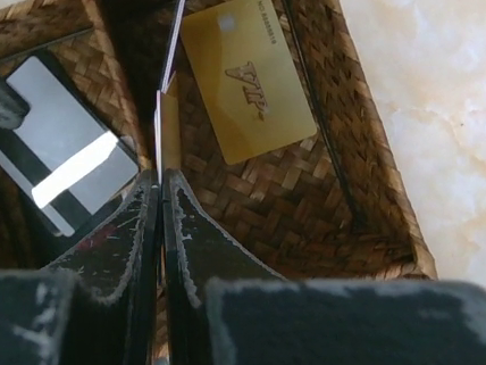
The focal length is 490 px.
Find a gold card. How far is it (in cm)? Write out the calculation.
Pixel: (233, 38)
Endpoints: (221, 5), (272, 149)
Span in pixels = √((272 − 221)² + (149 − 5)²) = 153 px
Actual span ≈ 8.5 cm
Distance = focal length × actual span / span in pixels = 490 × 8.5 / 153 = 27.2 cm
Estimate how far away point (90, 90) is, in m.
0.276
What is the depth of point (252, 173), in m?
0.274
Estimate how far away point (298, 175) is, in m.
0.274
